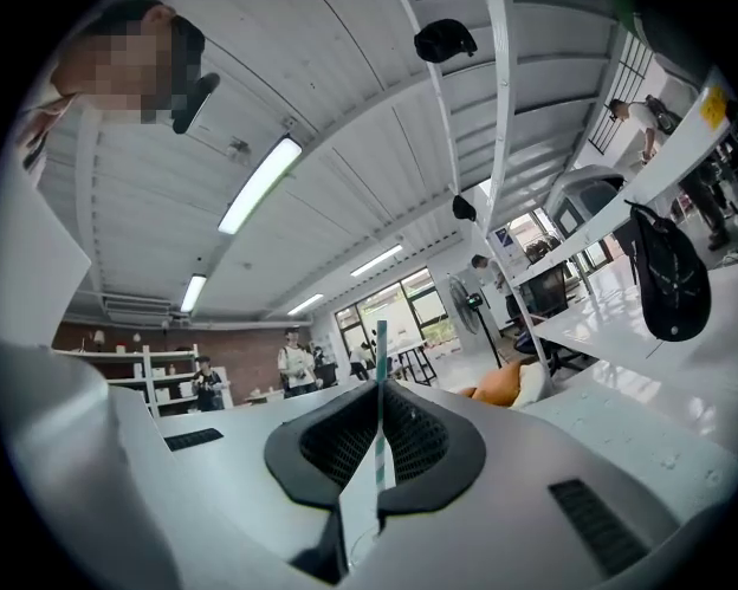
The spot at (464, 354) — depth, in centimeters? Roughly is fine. 351cm
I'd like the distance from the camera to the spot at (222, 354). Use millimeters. 3517mm
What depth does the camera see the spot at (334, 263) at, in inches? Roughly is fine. 144in
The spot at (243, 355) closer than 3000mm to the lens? No
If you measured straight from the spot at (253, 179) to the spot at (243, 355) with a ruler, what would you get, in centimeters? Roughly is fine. 424cm
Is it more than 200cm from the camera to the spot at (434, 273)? Yes
